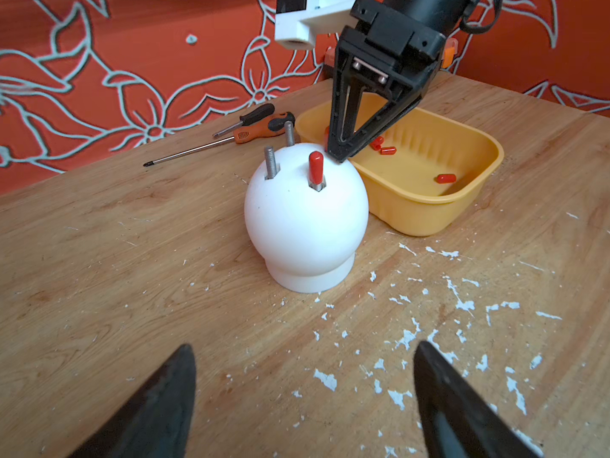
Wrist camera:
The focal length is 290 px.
**Side offset from my fingertips to the yellow tray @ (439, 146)?**
0.197 m to the right

**Is the yellow tray still farther away than 0.17 m along the line the tool tip is pointing? (yes/no)**
yes

